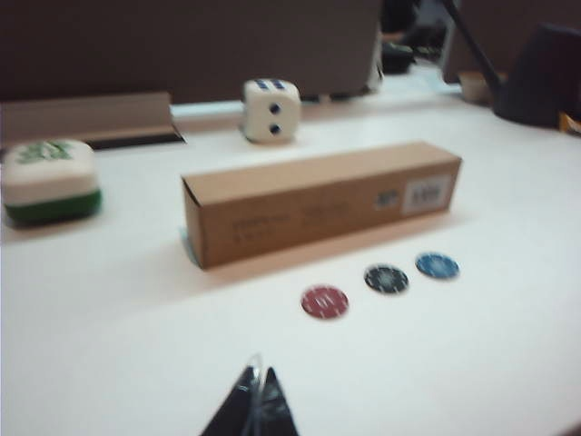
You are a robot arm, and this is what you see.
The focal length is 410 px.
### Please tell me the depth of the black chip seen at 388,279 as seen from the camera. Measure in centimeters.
It's 36.5 centimeters away.

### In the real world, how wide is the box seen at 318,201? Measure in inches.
It's about 3.3 inches across.

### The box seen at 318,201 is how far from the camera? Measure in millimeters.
Approximately 386 millimeters.

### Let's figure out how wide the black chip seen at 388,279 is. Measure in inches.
It's about 1.5 inches across.

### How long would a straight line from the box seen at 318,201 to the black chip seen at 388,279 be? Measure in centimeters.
Best guess: 9.5 centimeters.

